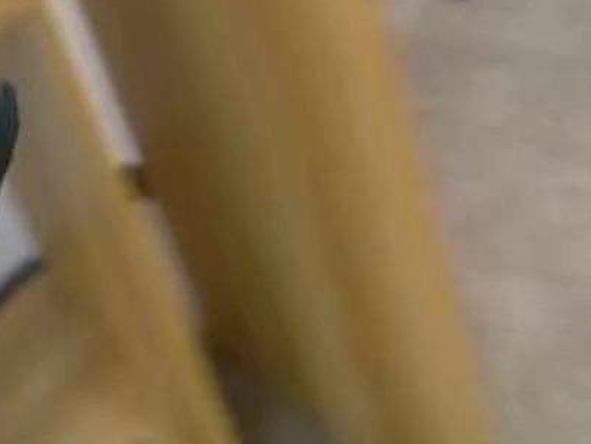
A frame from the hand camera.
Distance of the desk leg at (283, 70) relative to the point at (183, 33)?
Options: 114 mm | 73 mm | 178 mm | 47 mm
114 mm
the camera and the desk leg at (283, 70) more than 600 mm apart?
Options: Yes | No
No
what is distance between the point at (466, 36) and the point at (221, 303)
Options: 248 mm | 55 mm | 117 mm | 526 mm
526 mm
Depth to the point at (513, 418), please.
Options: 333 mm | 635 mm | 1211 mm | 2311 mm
635 mm
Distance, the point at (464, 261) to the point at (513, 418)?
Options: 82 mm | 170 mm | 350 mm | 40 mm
170 mm
